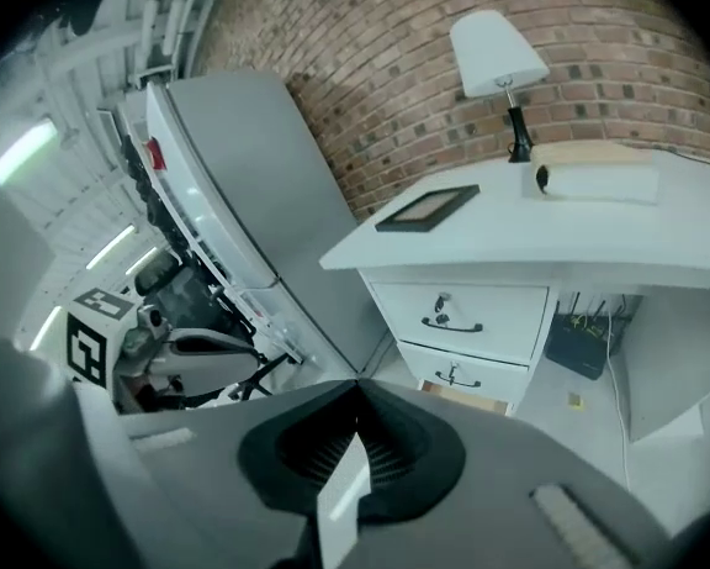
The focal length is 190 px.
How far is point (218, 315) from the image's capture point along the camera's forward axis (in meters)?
1.082

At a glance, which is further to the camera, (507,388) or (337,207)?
(337,207)

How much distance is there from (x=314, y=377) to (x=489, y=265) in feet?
3.796

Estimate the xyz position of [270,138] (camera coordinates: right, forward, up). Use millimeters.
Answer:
(-319, 564, 549)

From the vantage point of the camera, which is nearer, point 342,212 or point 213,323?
point 342,212

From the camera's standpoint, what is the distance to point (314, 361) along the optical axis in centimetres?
117.1

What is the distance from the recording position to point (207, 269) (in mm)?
902

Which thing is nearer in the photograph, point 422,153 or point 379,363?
point 422,153

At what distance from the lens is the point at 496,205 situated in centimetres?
19.0

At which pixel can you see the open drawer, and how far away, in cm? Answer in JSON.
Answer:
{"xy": [469, 399], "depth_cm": 51.1}

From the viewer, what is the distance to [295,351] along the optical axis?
126.2 cm

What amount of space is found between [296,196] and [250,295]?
59.2cm

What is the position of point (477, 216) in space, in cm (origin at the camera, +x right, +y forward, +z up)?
(14.5, 19.0, 8.1)

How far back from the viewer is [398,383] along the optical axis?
82.9cm

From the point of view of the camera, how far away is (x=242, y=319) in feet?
3.819

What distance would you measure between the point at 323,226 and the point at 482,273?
0.670 metres

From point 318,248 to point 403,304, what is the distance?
49.9cm

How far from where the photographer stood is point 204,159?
0.415 metres
